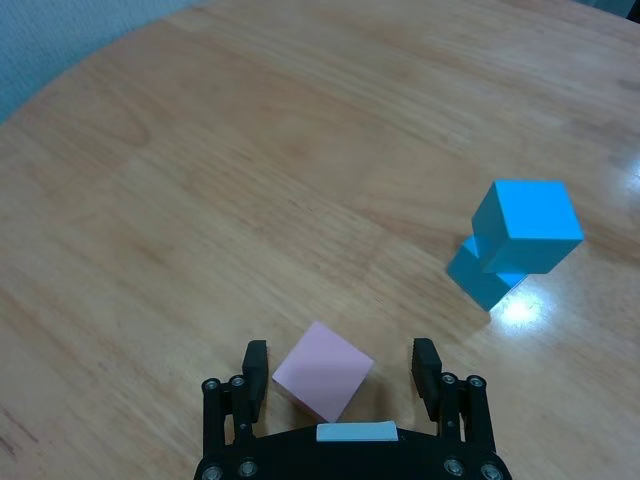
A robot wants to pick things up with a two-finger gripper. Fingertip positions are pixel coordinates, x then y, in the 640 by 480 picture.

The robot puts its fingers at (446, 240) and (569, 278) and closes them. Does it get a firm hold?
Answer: Yes

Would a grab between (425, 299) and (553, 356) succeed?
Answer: No

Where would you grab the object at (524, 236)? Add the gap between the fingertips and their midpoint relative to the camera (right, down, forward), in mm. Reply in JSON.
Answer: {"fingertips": [[446, 212], [564, 294]], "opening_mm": 64, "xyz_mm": [88, 3, 185]}

